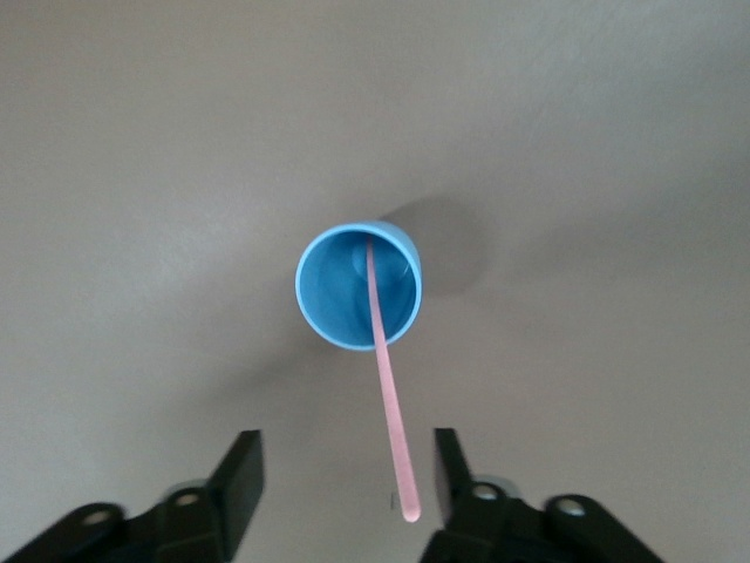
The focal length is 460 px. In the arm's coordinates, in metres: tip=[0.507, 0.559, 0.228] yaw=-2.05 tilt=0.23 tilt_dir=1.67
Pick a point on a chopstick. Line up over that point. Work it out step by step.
Chopstick: at (389, 404)
Spot straight below the gripper: (388, 352)
Gap right in the image ≈ 0.007 m
Gap up in the image ≈ -0.011 m
Image right, in the arm's axes = (cos(yaw), sin(yaw)) = (cos(-2.05), sin(-2.05)) = (-0.461, -0.887)
Image up, in the arm's axes = (-sin(yaw), cos(yaw)) = (0.887, -0.461)
Move = gap right × image right + gap up × image up = 0.007 × (-0.461, -0.887) + (-0.011) × (0.887, -0.461) = (-0.013, -0.001) m
Target = tip + move = (0.507, 0.559) + (-0.013, -0.001) = (0.494, 0.558) m
Length of the move = √((-0.013)² + (-0.001)²) = 0.013 m
Lined up already (within 0.02 m)? 0.013 < 0.02, so yes
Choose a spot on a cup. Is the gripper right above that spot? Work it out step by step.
Cup: at (340, 298)
Spot straight below the gripper: (388, 352)
Gap right in the image ≈ -0.051 m
Gap up in the image ≈ 0.005 m
Image right, in the arm's axes = (cos(yaw), sin(yaw)) = (cos(-2.05), sin(-2.05)) = (-0.461, -0.887)
Image up, in the arm's axes = (-sin(yaw), cos(yaw)) = (0.887, -0.461)
Move = gap right × image right + gap up × image up = -0.051 × (-0.461, -0.887) + 0.005 × (0.887, -0.461) = (0.028, 0.043) m
Target = tip + move = (0.507, 0.559) + (0.028, 0.043) = (0.535, 0.602) m
Length of the move = √(0.028² + 0.043²) = 0.051 m
Lined up (within 0.02 m)? 0.051 ≥ 0.02, so no
